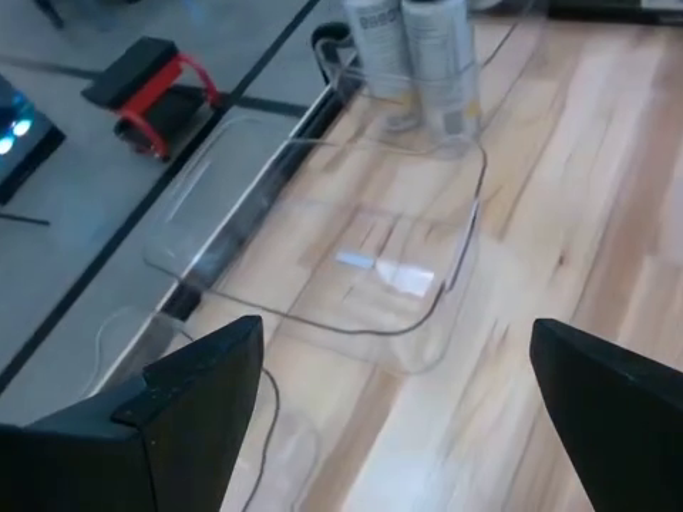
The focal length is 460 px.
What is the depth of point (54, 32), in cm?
314.1
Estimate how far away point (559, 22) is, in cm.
54.8
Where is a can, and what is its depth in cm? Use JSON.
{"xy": [392, 51], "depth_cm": 43.0}
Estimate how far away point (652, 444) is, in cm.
6.9
